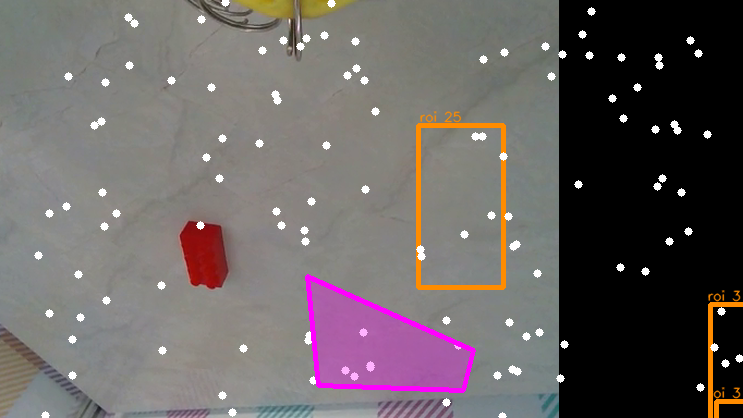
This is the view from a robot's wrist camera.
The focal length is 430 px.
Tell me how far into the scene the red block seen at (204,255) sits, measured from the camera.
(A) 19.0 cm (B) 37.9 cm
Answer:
B
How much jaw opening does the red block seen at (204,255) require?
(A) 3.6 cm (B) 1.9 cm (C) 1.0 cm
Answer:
A
